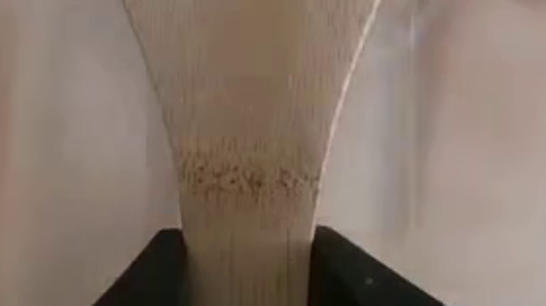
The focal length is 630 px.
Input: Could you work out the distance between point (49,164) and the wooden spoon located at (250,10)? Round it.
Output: 6 cm
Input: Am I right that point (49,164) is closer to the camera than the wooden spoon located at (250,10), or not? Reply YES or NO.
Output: NO
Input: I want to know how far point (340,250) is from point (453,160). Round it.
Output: 6 cm
